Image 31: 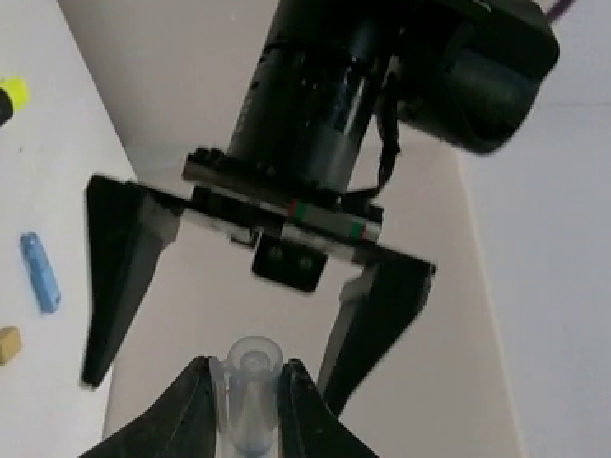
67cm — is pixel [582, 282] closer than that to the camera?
no
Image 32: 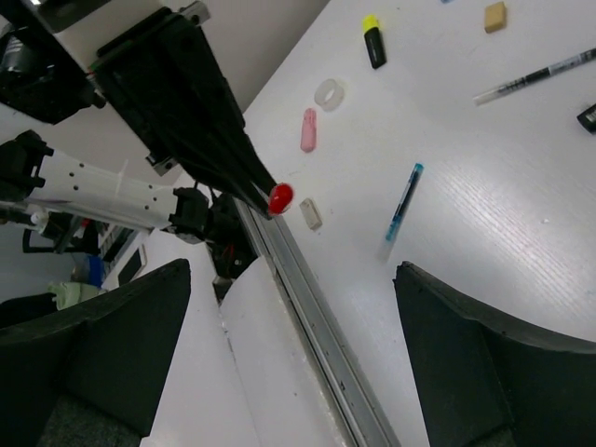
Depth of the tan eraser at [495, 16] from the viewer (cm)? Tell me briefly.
Roughly 46.7cm from the viewpoint.
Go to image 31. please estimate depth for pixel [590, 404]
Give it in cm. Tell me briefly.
Approximately 77.2cm.
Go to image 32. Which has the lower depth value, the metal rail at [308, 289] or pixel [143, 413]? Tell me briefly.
Pixel [143, 413] is nearer.
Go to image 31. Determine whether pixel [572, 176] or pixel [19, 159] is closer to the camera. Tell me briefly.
It's pixel [19, 159].
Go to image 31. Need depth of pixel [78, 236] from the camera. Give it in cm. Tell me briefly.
Somewhere near 70.7cm.
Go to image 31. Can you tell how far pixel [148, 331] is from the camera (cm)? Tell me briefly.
About 82.8cm.
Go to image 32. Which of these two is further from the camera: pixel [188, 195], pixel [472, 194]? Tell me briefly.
My answer is pixel [188, 195].
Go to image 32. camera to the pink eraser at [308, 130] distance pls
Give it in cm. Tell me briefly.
65.4cm.
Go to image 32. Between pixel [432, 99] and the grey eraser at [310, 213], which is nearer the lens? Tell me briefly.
Going with pixel [432, 99].
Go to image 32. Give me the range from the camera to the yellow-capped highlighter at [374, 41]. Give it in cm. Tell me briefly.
Roughly 59.6cm.
